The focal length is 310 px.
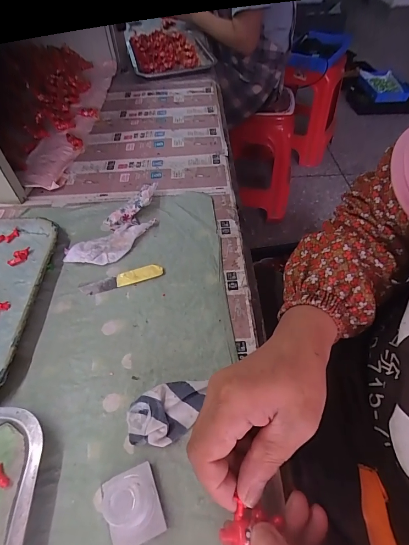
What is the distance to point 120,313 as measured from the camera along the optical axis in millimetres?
369

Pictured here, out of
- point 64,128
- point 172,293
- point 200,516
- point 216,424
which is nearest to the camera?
point 216,424

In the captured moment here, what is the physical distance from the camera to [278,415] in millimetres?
211

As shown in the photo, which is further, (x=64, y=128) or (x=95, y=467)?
(x=64, y=128)

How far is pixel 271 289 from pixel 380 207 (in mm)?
226

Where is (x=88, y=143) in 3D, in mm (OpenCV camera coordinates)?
(-224, -251, 602)

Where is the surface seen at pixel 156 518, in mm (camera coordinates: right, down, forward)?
(-37, 194, 244)

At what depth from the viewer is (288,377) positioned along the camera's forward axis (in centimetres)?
21.6

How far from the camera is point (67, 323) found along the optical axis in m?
0.36

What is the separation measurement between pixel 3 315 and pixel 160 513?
27.1cm

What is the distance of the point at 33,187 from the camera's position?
49.6cm

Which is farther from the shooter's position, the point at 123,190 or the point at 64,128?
the point at 64,128

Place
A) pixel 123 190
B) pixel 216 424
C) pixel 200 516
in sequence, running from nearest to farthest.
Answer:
1. pixel 216 424
2. pixel 200 516
3. pixel 123 190

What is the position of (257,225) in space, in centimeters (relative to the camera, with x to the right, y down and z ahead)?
(23.9, -21.1, 139.6)

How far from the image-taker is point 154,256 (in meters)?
0.42

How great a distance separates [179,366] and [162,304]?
81mm

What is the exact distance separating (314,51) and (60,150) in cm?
111.5

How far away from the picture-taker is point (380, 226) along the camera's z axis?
12.42 inches

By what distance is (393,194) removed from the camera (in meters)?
0.31

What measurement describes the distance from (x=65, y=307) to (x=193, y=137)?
40.6 cm

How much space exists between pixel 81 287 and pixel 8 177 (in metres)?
0.22

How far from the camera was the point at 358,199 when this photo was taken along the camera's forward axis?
1.121 ft

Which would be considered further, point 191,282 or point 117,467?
point 191,282
